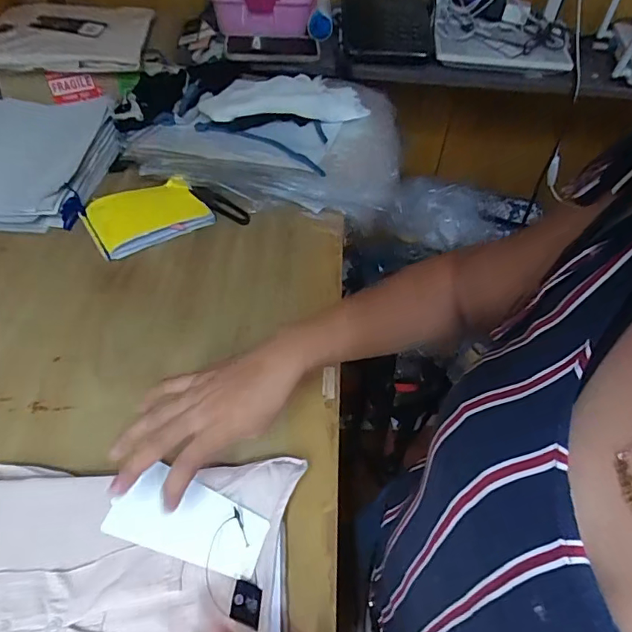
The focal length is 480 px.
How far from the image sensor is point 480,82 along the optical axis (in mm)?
821

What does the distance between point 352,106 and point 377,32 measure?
0.680ft

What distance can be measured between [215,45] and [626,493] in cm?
88.9

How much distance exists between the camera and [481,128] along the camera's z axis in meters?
1.072

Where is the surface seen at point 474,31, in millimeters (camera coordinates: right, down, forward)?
(273, -490, 824)

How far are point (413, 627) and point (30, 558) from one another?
270mm

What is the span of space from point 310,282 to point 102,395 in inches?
10.27

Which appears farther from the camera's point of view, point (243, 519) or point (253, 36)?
point (253, 36)

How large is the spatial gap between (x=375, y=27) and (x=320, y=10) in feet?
0.356

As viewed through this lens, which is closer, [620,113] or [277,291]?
[277,291]

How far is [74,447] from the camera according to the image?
43.1cm

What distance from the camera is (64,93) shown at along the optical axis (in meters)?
0.802

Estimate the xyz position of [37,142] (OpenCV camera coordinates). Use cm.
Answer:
(-41.5, -25.8, 71.3)

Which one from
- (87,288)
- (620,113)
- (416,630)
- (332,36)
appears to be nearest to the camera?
(416,630)

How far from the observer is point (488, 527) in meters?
0.213

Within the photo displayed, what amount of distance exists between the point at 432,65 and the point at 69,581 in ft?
2.757

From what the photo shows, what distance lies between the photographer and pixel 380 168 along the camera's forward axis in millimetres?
655

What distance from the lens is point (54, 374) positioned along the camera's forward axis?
1.577 feet

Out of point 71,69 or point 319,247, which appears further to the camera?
point 71,69

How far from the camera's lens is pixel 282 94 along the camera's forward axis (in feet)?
2.220

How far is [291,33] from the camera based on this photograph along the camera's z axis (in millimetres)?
848

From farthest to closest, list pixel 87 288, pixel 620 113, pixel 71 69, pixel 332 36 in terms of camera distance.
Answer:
pixel 620 113
pixel 332 36
pixel 71 69
pixel 87 288

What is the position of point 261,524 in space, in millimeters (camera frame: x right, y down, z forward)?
(-42, 161, 369)
